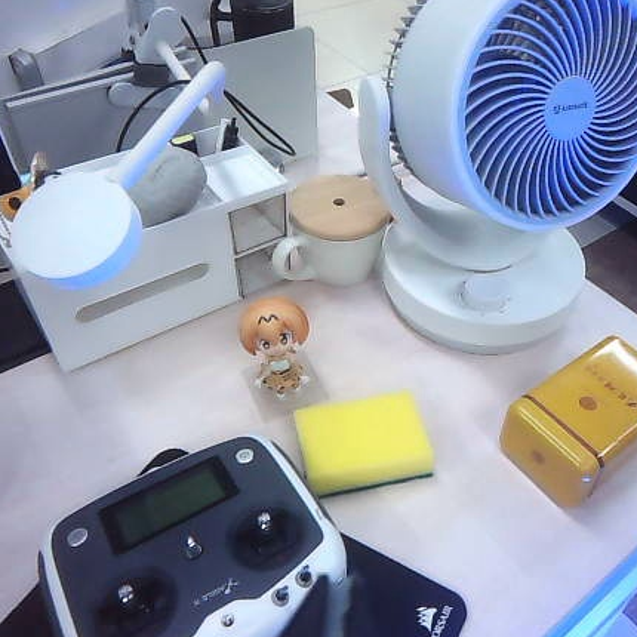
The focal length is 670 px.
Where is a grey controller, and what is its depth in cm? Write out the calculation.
Pixel: (191, 562)
Edge pixels: (40, 554), (345, 554)
Apparent size = 345 - 40 = 305 px
Real size: about 19.8 cm
Depth = focal length * real size / apparent size = 670 * 19.8 / 305 = 43.5 cm
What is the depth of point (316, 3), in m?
3.010
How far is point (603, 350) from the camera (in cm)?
58.1
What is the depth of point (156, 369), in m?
0.612
